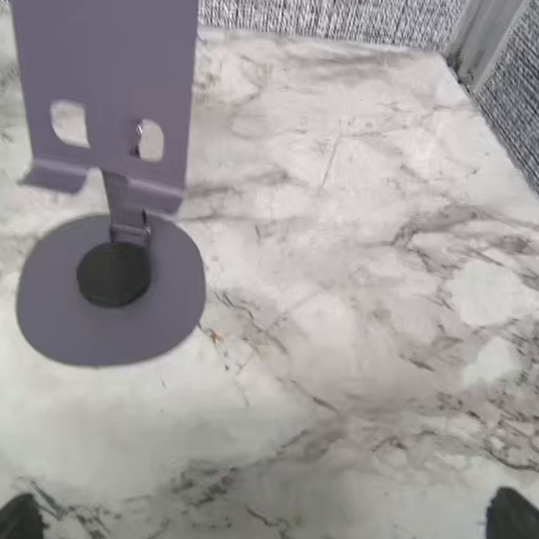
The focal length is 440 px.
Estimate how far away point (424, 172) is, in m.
0.293
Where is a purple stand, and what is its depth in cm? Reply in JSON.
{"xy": [103, 8], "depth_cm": 13.1}
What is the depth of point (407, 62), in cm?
38.7
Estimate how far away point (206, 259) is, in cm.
22.0
